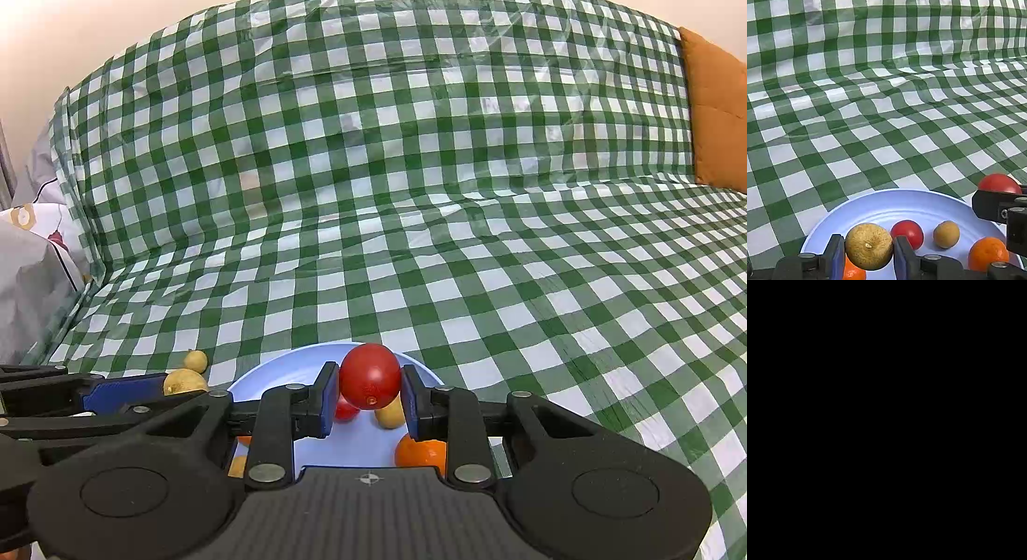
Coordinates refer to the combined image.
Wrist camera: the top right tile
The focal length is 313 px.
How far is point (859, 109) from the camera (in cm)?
48.7
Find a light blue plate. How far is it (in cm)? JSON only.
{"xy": [829, 222], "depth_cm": 29.2}
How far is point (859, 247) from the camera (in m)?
0.14
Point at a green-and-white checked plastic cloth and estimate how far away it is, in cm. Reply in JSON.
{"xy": [879, 76], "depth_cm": 59.1}
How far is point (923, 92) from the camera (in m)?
0.55
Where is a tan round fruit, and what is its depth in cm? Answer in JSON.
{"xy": [869, 246], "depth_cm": 13.6}
